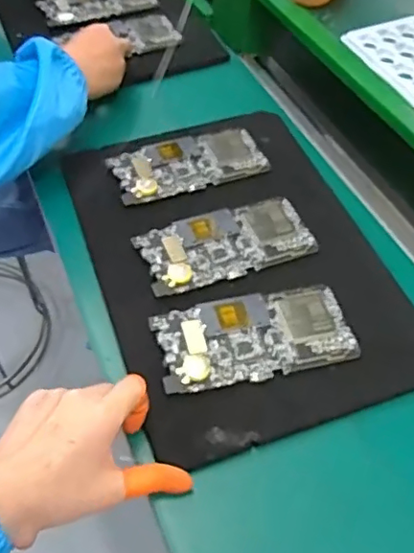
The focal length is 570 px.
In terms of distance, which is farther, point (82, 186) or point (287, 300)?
point (82, 186)

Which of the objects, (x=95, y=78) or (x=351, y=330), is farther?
(x=95, y=78)

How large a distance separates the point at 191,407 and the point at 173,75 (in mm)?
430

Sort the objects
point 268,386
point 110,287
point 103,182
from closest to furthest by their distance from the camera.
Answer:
point 268,386
point 110,287
point 103,182

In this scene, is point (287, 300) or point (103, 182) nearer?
point (287, 300)

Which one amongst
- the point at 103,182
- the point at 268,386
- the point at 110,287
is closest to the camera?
the point at 268,386

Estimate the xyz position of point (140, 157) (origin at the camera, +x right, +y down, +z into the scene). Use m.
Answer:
(-0.068, -0.121, 0.568)

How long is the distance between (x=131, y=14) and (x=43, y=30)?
118mm

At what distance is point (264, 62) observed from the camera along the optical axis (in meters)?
0.718

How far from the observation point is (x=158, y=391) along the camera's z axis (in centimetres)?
43.0

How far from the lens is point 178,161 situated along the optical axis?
570 millimetres

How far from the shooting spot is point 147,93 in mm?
661

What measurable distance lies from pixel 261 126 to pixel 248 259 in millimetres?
189

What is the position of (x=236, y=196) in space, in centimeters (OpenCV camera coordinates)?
(2.8, -7.8, 55.2)

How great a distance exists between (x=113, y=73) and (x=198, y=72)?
0.126 meters

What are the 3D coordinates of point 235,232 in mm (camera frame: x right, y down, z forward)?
(26, -41, 521)

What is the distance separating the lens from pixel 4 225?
2.629 ft

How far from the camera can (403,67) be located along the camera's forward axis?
0.525 meters

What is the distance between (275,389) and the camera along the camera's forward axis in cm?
43.7

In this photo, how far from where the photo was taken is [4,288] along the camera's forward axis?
1.445 meters

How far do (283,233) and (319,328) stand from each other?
10.1 centimetres

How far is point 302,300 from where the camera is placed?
1.588ft
